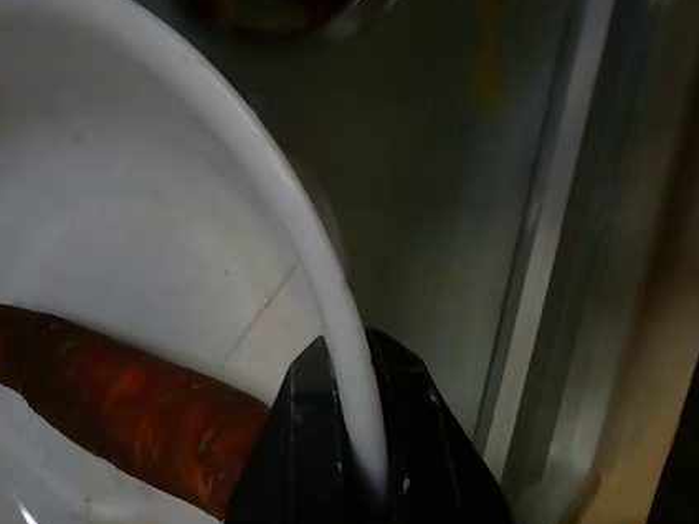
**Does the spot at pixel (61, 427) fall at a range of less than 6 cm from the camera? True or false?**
False.

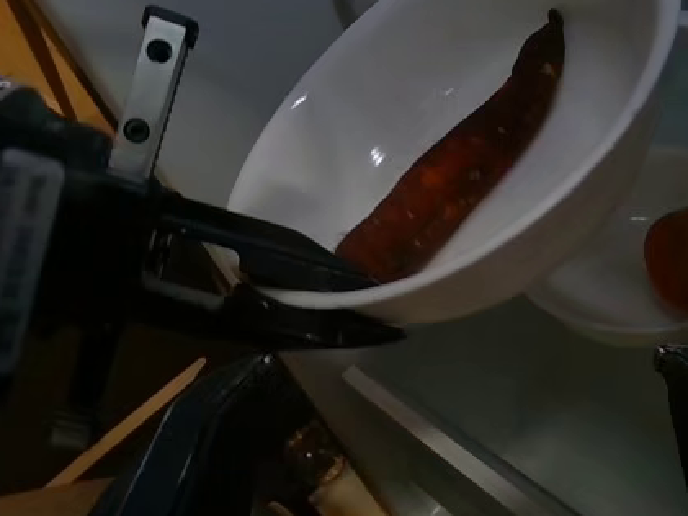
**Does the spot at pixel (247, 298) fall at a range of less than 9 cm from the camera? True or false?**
False.

